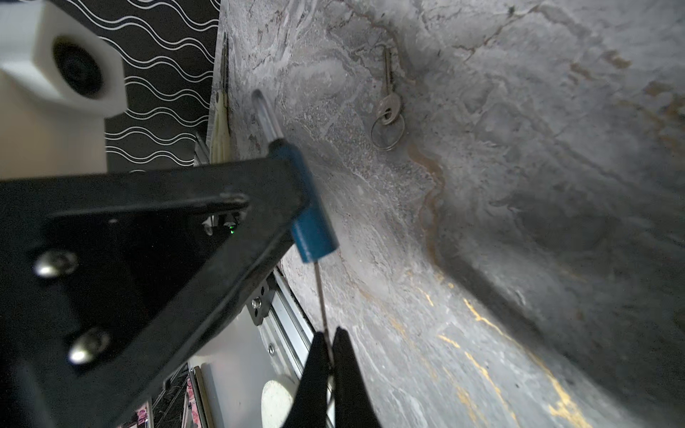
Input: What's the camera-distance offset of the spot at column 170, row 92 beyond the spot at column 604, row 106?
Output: about 36.3 centimeters
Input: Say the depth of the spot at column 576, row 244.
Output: about 8.9 centimeters
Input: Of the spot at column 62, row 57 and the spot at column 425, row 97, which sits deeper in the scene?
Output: the spot at column 425, row 97
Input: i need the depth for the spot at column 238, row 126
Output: about 33.4 centimeters
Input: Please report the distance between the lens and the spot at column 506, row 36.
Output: about 10.3 centimeters
